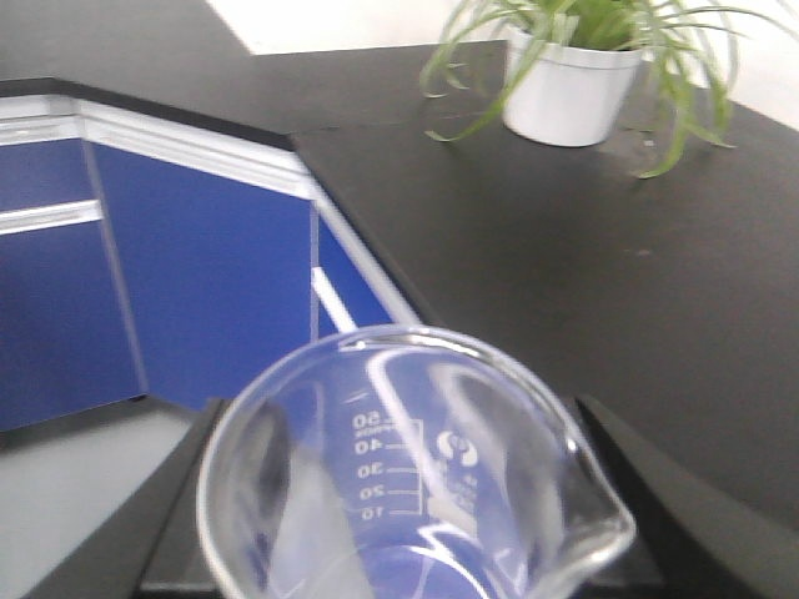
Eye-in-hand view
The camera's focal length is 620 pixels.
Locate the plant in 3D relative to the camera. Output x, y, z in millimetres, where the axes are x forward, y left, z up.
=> (731, -295, 287)
